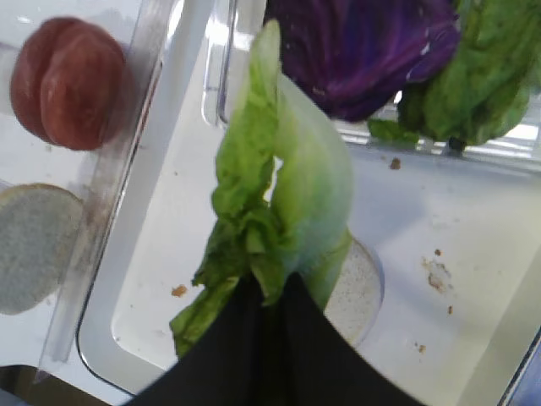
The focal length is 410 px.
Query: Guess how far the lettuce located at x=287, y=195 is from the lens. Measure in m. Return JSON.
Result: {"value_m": 0.110}
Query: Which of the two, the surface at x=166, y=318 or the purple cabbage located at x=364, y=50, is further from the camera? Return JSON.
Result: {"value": "surface at x=166, y=318"}
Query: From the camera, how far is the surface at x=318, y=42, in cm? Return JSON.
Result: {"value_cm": 21.7}
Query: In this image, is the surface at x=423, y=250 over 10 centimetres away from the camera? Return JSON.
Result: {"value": true}
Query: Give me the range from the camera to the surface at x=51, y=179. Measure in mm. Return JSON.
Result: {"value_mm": 297}
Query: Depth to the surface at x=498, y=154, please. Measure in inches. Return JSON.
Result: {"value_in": 9.2}
